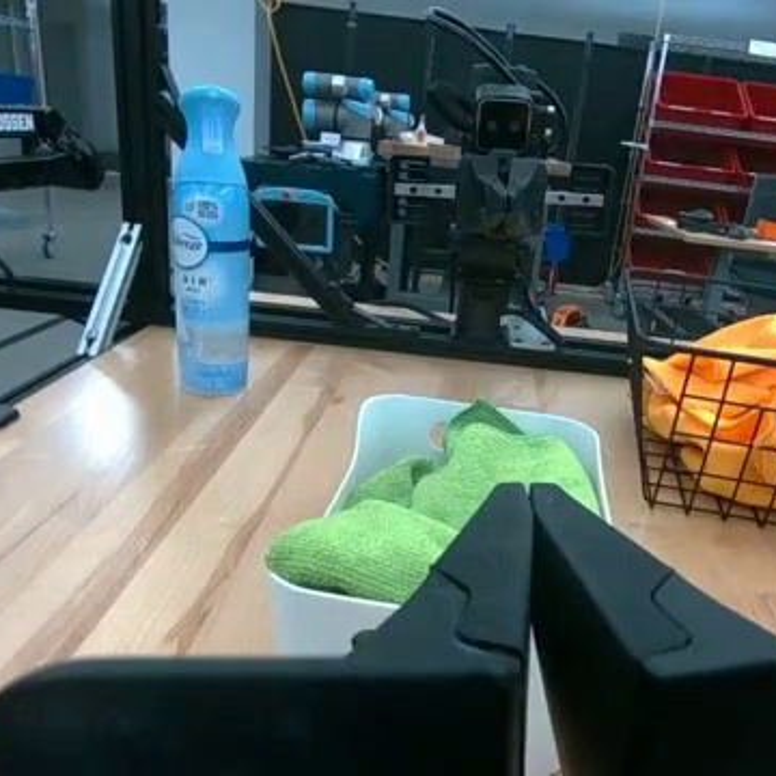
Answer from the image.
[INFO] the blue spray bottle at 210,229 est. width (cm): 6
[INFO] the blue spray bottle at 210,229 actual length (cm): 24
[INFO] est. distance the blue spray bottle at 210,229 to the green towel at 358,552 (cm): 38
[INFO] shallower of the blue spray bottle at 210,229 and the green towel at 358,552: green towel
